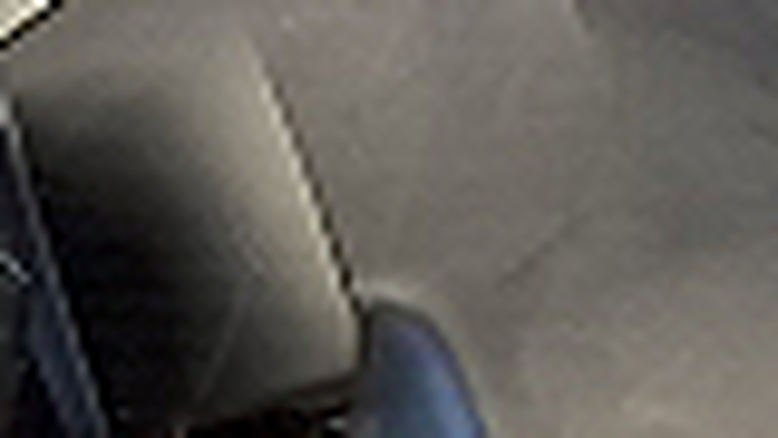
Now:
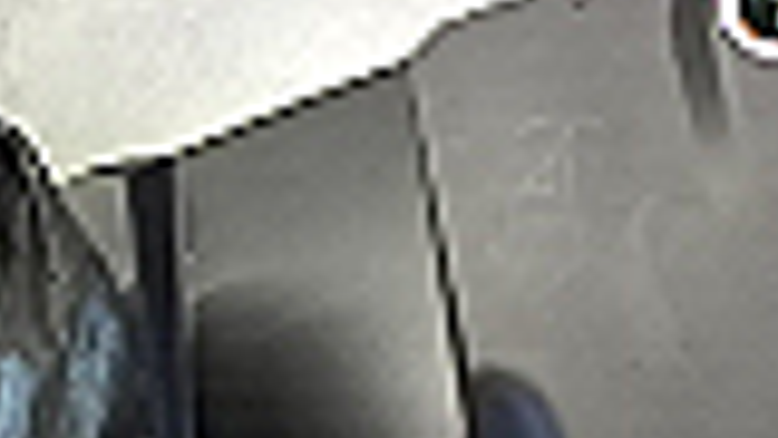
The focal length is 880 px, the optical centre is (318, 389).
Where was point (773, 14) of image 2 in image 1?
out of view
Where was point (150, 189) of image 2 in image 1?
out of view
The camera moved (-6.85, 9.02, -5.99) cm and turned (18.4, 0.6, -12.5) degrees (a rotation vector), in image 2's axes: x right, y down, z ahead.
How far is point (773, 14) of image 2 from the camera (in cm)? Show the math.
Same point in image 1: out of view, so can't triangulate
Depth by eye ≈ 37.8 cm
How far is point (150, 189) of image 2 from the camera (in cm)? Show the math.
Same point in image 1: out of view, so can't triangulate
Depth by eye ≈ 57.2 cm
